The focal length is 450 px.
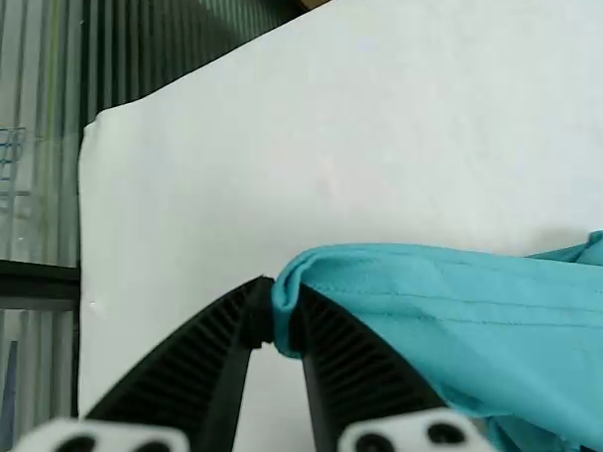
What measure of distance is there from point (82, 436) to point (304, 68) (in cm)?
34.2

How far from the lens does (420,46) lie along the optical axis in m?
0.319

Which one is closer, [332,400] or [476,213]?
[332,400]

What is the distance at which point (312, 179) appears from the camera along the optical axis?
347mm

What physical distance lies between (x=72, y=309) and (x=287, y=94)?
317mm

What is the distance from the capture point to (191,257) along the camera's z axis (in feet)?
1.271

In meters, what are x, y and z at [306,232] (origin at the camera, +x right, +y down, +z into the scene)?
(0.004, 0.005, 0.341)

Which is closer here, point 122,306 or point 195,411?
point 195,411

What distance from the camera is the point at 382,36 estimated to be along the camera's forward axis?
13.25 inches

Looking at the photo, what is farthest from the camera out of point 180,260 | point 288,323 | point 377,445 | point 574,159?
point 180,260

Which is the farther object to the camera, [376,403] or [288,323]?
[288,323]

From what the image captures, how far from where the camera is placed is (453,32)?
30.9cm

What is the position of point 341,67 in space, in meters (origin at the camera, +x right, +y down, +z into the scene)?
(0.031, -0.123, 0.351)

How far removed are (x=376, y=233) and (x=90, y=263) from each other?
304 mm

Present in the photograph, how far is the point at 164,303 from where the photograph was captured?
0.391 meters

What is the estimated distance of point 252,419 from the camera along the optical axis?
0.334 metres

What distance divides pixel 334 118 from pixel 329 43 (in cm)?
6.7

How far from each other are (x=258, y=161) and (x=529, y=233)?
208mm

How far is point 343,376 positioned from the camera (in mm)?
94

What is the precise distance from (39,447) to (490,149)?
0.285m

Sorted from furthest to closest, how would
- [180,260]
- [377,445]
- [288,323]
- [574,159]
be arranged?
1. [180,260]
2. [574,159]
3. [288,323]
4. [377,445]

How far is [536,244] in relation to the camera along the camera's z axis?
0.275m

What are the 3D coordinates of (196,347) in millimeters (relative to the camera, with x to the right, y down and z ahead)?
(-23, 27, 101)
